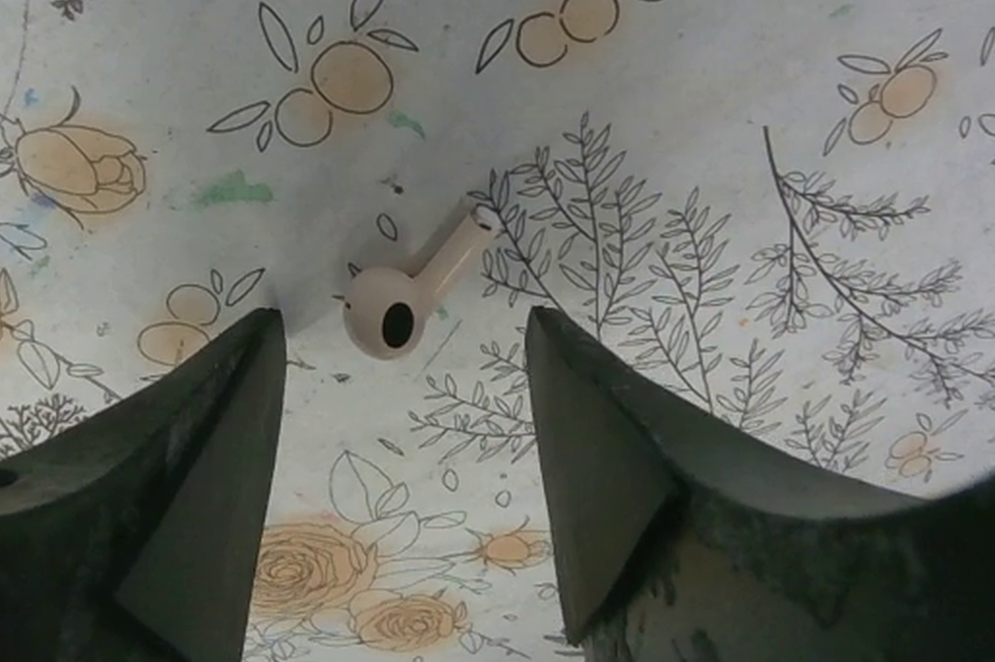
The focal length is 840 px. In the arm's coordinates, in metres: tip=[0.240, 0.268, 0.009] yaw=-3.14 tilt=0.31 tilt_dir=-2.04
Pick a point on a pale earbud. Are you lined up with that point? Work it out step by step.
Pale earbud: at (391, 300)
Spot straight below the gripper: (404, 327)
Error right in the image ≈ -0.003 m
Error up in the image ≈ 0.010 m
Image right, in the arm's axes = (cos(yaw), sin(yaw)) = (cos(-3.14), sin(-3.14)) = (-1.000, -0.002)
Image up, in the arm's axes = (-sin(yaw), cos(yaw)) = (0.002, -1.000)
Move = error right × image right + error up × image up = -0.003 × (-1.000, -0.002) + 0.010 × (0.002, -1.000) = (0.003, -0.010) m
Goal = tip + move = (0.240, 0.268) + (0.003, -0.010) = (0.243, 0.258) m
Length of the move = √(0.003² + (-0.010)²) = 0.010 m
Lined up (within 0.02 m)? 0.010 < 0.02, so yes
